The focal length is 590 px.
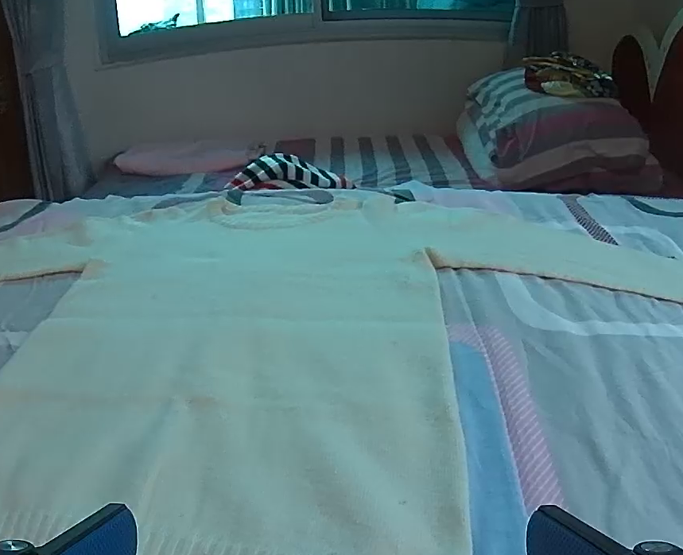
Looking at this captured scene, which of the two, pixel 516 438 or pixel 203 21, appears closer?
pixel 516 438

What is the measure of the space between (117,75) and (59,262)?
1808mm

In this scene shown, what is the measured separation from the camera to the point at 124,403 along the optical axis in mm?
402

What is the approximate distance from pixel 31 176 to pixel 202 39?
91.4 centimetres

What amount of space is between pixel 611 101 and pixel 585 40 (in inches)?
25.44

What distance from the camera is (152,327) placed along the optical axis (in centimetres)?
49.5

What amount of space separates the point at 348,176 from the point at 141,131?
98.4cm

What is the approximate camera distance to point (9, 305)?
0.557m

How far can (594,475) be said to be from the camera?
332 mm

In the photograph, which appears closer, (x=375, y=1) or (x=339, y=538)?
(x=339, y=538)

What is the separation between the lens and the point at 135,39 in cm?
215.2

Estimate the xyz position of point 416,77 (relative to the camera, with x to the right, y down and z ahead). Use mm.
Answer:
(284, -772, 2184)

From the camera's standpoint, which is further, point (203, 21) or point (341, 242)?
point (203, 21)

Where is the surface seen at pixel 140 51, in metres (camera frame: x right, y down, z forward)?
(-0.785, -0.925, 2.167)

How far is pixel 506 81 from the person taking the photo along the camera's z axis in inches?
73.12

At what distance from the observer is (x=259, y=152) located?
2.084m

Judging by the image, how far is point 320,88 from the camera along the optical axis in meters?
2.206

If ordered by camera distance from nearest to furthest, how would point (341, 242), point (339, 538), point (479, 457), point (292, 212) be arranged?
point (339, 538) < point (479, 457) < point (341, 242) < point (292, 212)

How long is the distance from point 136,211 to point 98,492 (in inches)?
21.69

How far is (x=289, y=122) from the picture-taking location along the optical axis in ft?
7.402

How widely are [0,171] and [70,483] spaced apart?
2.409 meters

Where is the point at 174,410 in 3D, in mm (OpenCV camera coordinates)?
(-116, 90, 394)

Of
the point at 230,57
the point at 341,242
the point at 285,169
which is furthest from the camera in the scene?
the point at 230,57
